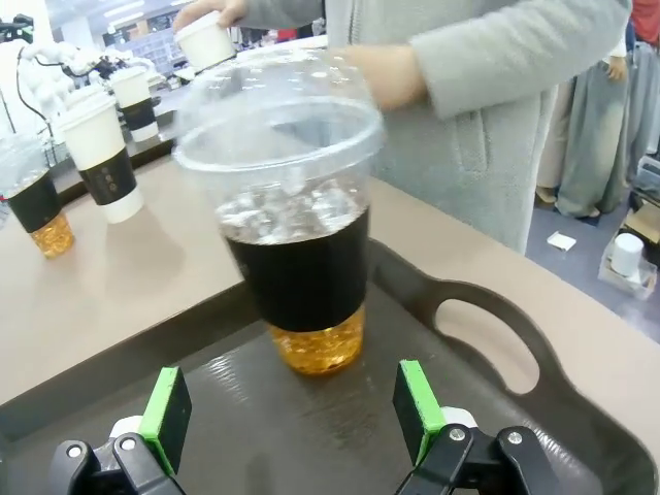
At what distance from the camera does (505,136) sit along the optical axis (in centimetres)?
38.2

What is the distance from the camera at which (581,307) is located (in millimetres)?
237

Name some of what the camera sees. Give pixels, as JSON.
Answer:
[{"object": "clear dome-lidded cup", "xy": [300, 259]}]

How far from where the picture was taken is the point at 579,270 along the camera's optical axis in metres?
1.454

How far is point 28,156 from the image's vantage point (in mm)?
342

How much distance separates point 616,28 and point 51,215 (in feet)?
2.269

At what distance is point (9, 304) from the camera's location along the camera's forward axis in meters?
0.353

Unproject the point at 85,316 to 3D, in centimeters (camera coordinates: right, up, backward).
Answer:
(-24.6, -6.0, -31.5)

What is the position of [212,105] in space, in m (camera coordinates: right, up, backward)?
(-0.047, 0.059, -0.135)

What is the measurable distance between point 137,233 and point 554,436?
467 mm

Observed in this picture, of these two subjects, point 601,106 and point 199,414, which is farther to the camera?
point 601,106

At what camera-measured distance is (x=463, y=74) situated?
0.955ft

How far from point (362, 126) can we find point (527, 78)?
255mm

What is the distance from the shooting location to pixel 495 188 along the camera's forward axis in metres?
0.425

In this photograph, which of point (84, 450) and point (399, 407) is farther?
point (399, 407)

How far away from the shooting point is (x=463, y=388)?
0.206 m

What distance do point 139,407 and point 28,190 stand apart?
1.113ft

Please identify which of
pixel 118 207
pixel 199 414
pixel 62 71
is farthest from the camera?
pixel 62 71
